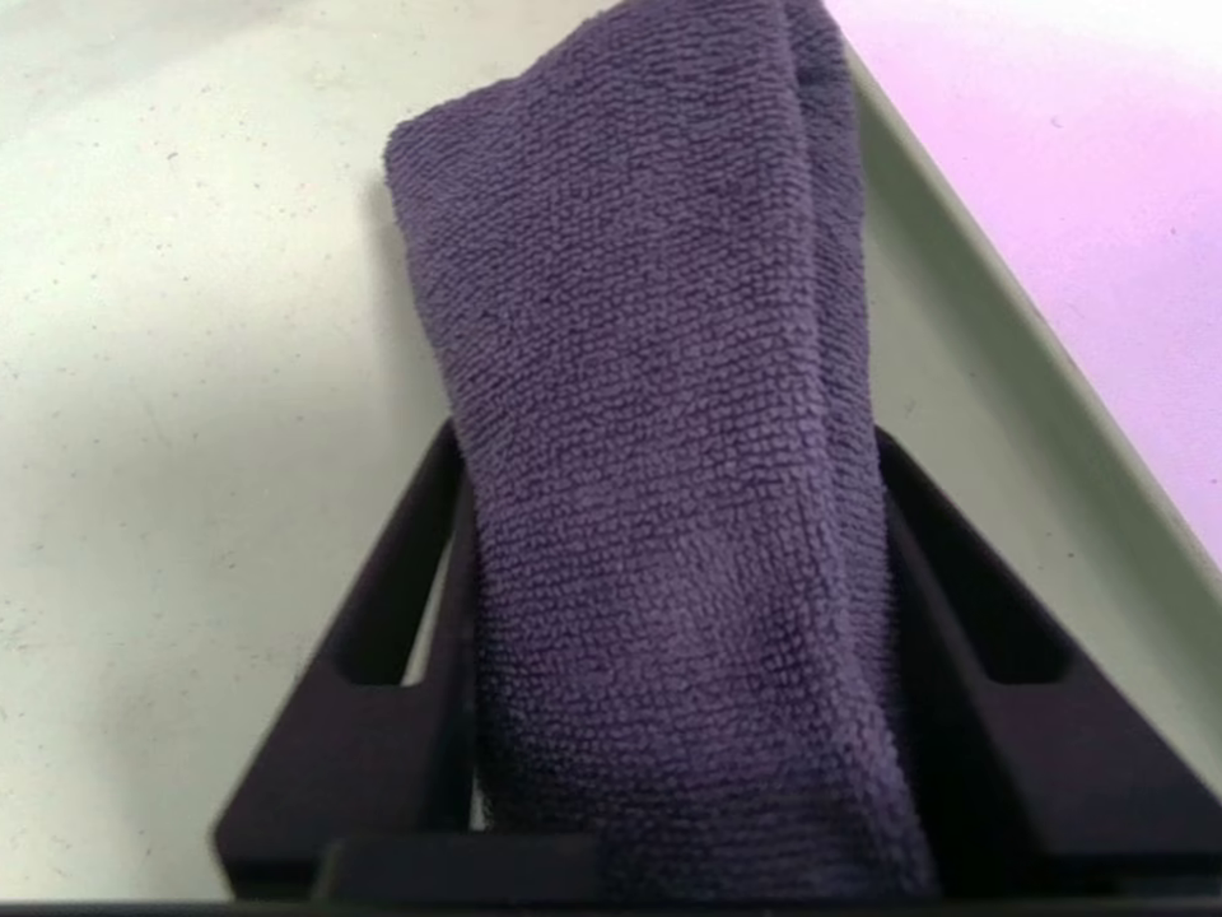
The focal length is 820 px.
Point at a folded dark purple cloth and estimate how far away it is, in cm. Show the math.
Location: (647, 319)
Opposite edges: (469, 480), (875, 437)
Apparent span = √((875 - 469)² + (480 - 437)²) = 408 px
Real span ≈ 5.3 cm
Depth = focal length × real span / apparent span = 820 × 5.3 / 408 = 10.7 cm
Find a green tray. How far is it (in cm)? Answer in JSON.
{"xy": [35, 382], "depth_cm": 13.6}
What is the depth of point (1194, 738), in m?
0.12
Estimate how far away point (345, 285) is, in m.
0.14
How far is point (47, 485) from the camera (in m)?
0.13
